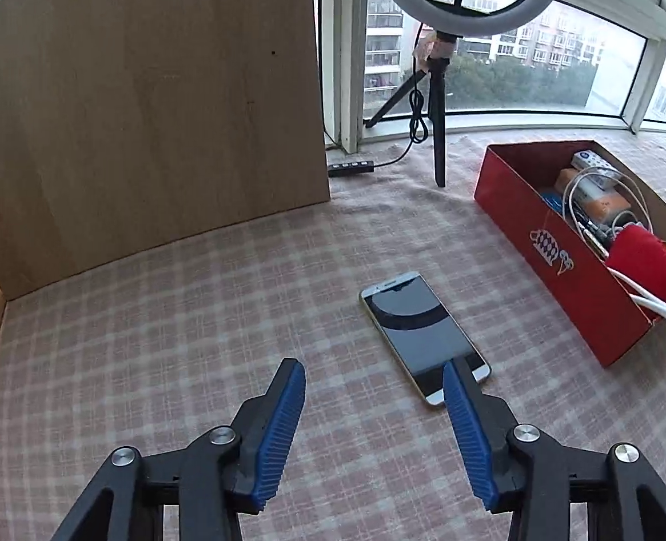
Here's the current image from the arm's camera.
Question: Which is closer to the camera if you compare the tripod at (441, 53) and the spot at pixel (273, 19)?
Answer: Pretty sure it's the spot at pixel (273, 19).

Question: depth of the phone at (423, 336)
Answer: It's roughly 32.1 cm from the lens.

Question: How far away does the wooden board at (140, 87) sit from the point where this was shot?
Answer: The camera is 31.4 cm from the wooden board at (140, 87).

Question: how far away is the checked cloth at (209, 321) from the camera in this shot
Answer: The checked cloth at (209, 321) sits about 35.3 cm away.

